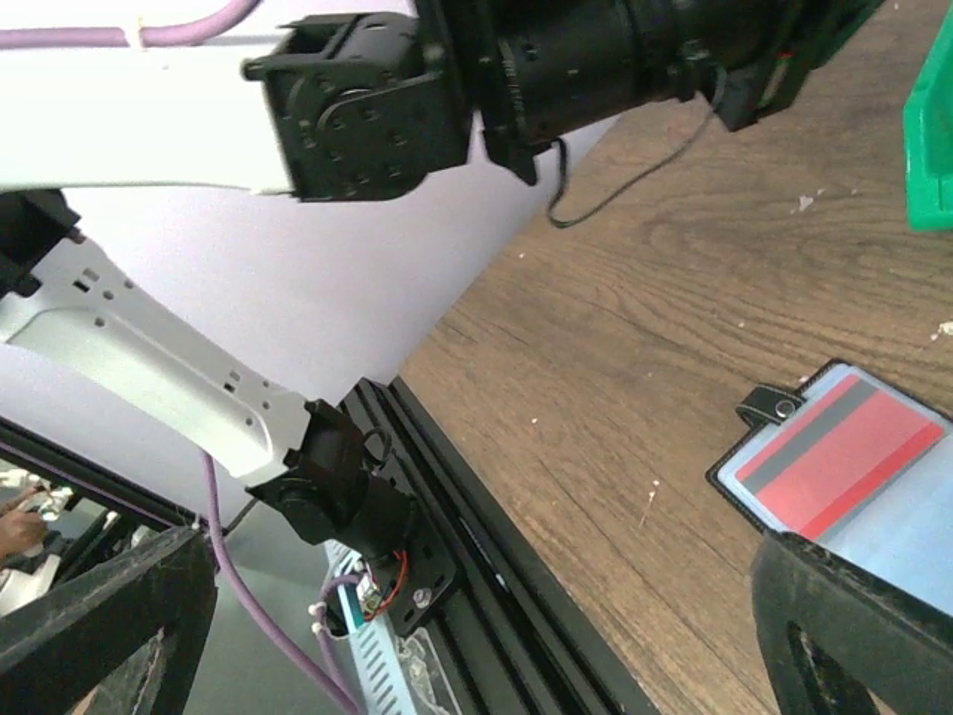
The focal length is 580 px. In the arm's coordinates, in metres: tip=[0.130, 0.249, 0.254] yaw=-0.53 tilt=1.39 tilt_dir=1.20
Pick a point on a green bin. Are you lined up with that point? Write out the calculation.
Green bin: pixel (928, 112)
Where the gripper would land, going straight down: below the image
Gap right in the image ≈ 0.183 m
Gap up in the image ≈ 0.282 m
Image right, in the arm's axes = (cos(yaw), sin(yaw)) = (cos(-0.53), sin(-0.53)) = (0.863, -0.506)
Image up, in the arm's axes = (-sin(yaw), cos(yaw)) = (0.506, 0.863)
Move = gap right * image right + gap up * image up = 0.183 * (0.863, -0.506) + 0.282 * (0.506, 0.863) = (0.301, 0.151) m
Goal = tip + move = (0.130, 0.249) + (0.301, 0.151) = (0.431, 0.400) m
Length of the move = sqrt(0.301^2 + 0.151^2) = 0.337 m
Lined up (within 0.02 m)? 0.337 >= 0.02, so no
